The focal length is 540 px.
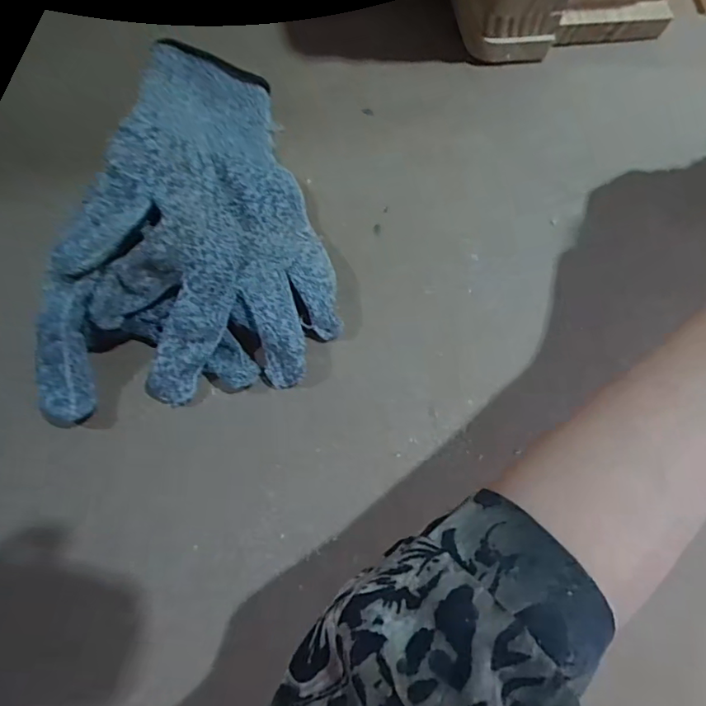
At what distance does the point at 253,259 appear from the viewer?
29.0 centimetres

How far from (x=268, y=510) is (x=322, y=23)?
12.02 inches

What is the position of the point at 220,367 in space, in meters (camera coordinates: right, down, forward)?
(-0.068, 0.007, 0.278)

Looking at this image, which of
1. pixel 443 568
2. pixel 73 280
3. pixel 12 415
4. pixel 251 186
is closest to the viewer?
pixel 443 568

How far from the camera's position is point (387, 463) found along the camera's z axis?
28.4cm

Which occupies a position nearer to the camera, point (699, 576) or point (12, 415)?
point (699, 576)

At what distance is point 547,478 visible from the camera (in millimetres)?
152

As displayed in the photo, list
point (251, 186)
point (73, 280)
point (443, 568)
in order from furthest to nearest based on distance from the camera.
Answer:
1. point (251, 186)
2. point (73, 280)
3. point (443, 568)

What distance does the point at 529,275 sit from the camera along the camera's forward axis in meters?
0.31

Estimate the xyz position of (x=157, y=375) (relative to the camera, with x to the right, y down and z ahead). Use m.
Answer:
(-0.099, 0.011, 0.273)

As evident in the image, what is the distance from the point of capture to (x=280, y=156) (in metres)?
0.33

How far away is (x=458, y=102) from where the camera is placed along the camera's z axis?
0.34 meters

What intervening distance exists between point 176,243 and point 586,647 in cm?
22.3

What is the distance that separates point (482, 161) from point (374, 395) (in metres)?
0.16

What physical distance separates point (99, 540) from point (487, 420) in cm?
20.7

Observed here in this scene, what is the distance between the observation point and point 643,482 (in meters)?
0.15

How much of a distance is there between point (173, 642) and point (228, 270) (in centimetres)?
18.5

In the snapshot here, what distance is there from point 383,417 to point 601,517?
0.16 metres

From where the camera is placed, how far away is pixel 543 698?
14.1 centimetres

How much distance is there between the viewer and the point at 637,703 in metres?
0.26

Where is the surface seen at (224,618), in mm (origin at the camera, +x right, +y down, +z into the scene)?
(-62, 128, 261)

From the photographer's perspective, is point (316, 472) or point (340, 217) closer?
point (316, 472)
